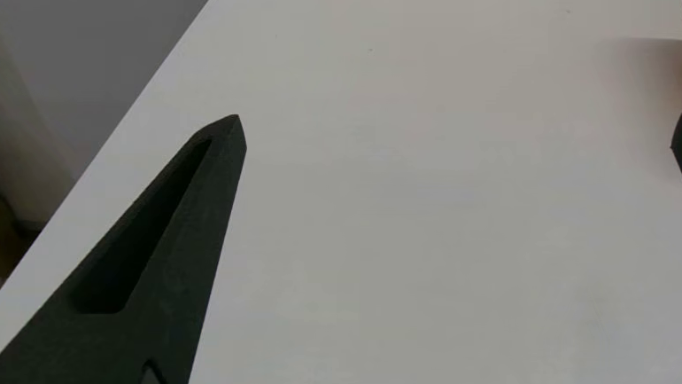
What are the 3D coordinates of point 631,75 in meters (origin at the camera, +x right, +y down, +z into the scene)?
(0.264, -0.105, 0.481)

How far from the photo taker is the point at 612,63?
497 mm

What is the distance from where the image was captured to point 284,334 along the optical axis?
0.32 metres

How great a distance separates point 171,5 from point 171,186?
2.604ft

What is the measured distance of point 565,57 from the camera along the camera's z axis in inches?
19.94

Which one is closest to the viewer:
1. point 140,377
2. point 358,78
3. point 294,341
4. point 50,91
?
point 140,377

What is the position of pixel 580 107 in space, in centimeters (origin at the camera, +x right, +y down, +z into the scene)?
(20.0, -7.0, 45.1)

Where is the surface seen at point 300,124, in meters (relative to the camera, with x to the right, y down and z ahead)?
(-0.030, -0.053, 0.450)

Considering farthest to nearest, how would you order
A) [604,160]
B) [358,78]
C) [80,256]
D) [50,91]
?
[50,91] → [358,78] → [604,160] → [80,256]

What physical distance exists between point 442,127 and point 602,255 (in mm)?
158

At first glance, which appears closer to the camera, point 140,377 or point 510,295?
point 140,377

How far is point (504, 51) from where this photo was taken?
1.697 feet

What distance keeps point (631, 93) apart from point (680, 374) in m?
0.27

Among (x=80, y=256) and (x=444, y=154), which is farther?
(x=444, y=154)

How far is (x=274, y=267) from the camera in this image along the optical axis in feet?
1.15

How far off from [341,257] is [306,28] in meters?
0.29

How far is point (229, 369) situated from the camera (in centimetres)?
30.6

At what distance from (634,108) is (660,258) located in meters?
0.16

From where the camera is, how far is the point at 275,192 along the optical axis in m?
0.40

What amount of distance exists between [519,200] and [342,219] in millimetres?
120

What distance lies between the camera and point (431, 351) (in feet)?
0.99

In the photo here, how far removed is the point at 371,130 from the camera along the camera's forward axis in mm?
441
